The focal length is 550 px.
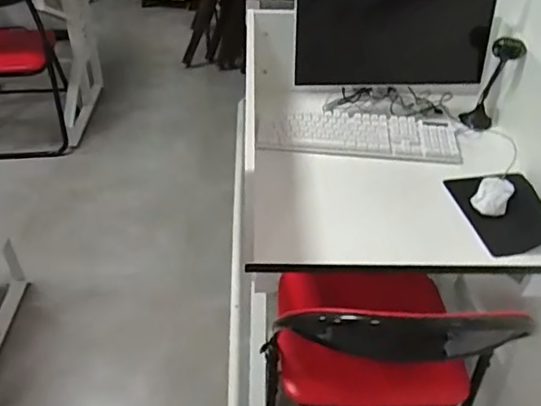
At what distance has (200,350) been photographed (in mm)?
1585

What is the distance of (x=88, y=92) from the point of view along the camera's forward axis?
1978 millimetres

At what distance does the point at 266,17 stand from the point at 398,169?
0.398 metres

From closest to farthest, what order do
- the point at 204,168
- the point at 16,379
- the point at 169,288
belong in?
the point at 16,379, the point at 169,288, the point at 204,168

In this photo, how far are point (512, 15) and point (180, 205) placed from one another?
1.175m

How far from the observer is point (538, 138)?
1078 mm

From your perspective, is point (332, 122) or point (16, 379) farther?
point (16, 379)

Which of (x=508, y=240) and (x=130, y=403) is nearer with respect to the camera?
(x=508, y=240)

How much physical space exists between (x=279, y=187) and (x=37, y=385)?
94.2cm

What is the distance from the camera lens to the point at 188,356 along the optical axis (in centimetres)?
157.4

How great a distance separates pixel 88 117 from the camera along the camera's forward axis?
6.815 feet

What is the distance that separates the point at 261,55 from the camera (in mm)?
1143

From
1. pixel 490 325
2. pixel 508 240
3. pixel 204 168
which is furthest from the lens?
pixel 204 168

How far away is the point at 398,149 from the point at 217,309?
807mm

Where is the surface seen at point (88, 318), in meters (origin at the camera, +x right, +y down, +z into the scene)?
(-0.533, 0.337, 1.600)

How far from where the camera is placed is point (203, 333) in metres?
1.607

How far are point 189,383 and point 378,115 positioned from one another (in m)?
0.906

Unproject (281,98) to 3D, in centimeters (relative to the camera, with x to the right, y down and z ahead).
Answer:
(2.4, -22.9, 121.2)

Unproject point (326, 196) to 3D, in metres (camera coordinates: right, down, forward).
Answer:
(0.103, -0.011, 1.019)

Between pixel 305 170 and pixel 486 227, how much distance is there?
0.342 m

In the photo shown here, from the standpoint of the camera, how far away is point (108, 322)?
1.605m

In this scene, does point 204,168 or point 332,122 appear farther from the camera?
point 204,168

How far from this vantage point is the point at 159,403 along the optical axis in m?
1.504
